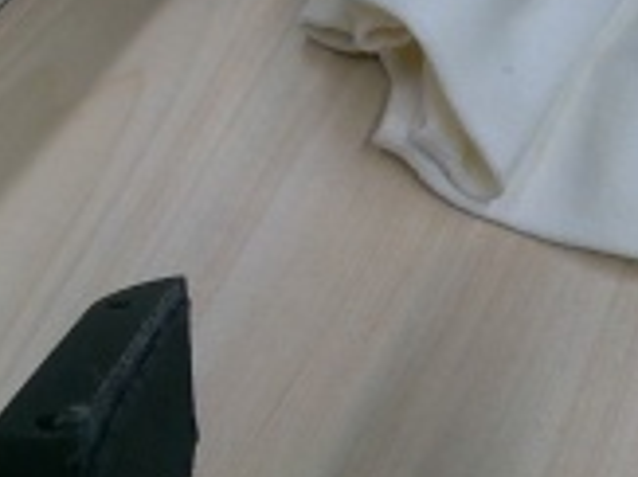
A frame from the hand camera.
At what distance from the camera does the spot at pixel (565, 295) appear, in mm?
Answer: 195 millimeters.
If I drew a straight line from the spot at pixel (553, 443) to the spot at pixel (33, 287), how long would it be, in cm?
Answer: 12.2 centimeters.
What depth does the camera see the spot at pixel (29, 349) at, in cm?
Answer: 19.0 centimeters.
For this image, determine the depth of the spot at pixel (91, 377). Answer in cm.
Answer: 7.7 centimeters.
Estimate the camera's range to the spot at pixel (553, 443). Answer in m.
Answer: 0.180 meters.
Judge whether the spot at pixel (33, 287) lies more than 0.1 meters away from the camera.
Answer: Yes.
